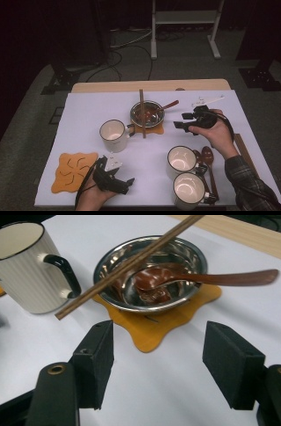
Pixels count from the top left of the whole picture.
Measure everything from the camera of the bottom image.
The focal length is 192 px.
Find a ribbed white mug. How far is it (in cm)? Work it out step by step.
Position in the image: (20, 271)
Edges: (1, 286), (56, 248)
Size in pixels = √((56 - 1)² + (286 - 248)²) = 67 px
True size ≈ 8.0 cm
Depth = focal length × true size / size in pixels = 192 × 8.0 / 67 = 22.9 cm
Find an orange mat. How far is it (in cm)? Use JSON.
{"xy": [152, 331], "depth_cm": 23.2}
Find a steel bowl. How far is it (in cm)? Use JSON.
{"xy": [152, 263], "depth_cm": 27.9}
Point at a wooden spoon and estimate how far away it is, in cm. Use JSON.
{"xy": [218, 277], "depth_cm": 18.5}
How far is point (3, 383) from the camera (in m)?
0.224
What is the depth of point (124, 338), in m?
0.237
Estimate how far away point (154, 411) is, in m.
0.183
